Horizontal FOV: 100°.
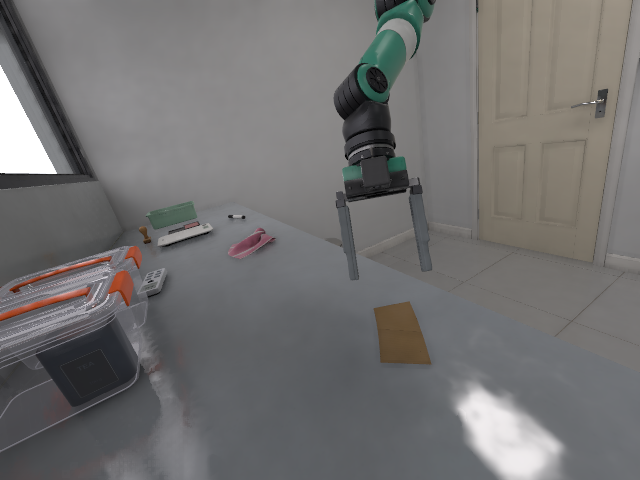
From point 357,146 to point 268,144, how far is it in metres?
1.757

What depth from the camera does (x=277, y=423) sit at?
28.8cm

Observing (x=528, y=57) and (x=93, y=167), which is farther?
(x=528, y=57)

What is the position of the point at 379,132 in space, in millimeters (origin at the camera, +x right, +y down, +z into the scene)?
(75, -135, 341)

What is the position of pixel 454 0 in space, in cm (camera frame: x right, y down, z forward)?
(100.1, -178.2, 201.5)

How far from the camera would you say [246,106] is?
1835 millimetres

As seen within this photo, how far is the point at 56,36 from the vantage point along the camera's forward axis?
4.436 feet

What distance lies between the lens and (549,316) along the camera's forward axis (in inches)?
58.08

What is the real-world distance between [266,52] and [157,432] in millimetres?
2130

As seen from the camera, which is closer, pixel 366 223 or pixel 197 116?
pixel 197 116

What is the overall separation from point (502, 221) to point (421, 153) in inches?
38.29

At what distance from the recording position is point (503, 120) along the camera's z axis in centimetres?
200.3

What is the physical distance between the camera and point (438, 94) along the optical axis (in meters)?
2.365

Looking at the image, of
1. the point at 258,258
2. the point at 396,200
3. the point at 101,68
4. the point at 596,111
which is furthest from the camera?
the point at 396,200

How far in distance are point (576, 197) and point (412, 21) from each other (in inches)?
81.65

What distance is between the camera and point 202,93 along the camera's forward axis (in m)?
1.699

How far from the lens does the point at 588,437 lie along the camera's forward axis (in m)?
0.221

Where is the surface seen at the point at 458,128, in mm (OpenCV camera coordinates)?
(1183, -952, 2312)

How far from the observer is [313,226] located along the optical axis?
7.460 ft

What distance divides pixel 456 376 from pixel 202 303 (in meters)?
0.488

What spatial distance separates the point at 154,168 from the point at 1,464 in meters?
1.652

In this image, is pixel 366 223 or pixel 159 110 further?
pixel 366 223

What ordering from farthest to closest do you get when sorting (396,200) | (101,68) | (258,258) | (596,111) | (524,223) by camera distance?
(396,200), (524,223), (596,111), (101,68), (258,258)
